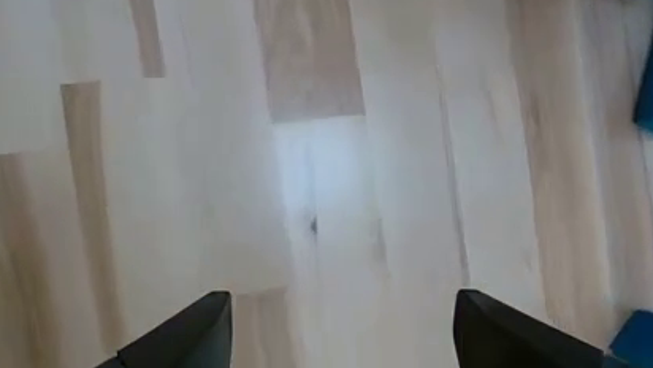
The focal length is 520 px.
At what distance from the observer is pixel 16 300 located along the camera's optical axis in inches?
7.76

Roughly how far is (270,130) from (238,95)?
0.02 m

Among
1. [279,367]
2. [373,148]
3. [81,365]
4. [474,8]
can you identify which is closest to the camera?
[81,365]

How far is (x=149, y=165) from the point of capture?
21.8cm

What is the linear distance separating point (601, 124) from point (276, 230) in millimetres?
192

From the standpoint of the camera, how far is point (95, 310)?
8.13 inches

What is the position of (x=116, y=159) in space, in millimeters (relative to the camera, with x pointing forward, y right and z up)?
(214, -89, 10)

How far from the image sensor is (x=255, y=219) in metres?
0.23

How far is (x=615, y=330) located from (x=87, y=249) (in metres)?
0.28

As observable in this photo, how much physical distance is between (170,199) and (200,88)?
0.05 meters

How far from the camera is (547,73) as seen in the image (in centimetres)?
28.5

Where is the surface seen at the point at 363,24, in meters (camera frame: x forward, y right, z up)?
(0.254, 0.017, 0.076)

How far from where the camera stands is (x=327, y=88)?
246 millimetres

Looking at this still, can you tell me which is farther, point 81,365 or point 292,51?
point 292,51

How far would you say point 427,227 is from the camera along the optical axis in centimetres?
25.7

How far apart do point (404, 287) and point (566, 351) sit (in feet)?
0.58

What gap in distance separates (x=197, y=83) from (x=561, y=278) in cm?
21.3

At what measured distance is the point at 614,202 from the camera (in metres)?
0.29

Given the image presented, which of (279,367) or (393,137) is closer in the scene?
(279,367)

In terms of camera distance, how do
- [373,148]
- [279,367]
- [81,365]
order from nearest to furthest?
[81,365], [279,367], [373,148]

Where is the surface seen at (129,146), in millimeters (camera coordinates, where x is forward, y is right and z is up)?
(216, -84, 16)

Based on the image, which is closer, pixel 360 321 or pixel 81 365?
pixel 81 365

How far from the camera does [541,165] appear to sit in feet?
0.92
